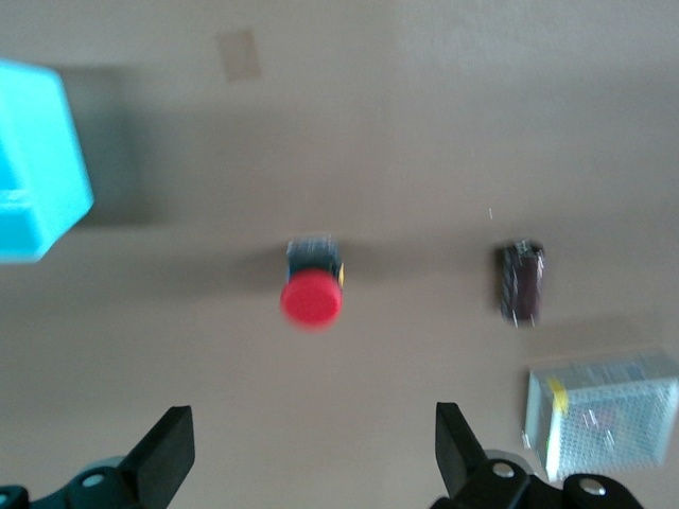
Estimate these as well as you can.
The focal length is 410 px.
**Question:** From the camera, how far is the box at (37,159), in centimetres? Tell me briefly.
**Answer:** Estimated at 23.5 centimetres.

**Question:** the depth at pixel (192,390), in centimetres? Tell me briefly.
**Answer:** Roughly 36.9 centimetres from the viewpoint.

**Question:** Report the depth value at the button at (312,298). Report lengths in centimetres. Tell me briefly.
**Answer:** 25.2 centimetres.

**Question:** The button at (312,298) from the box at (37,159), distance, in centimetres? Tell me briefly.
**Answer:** That's roughly 17.8 centimetres.

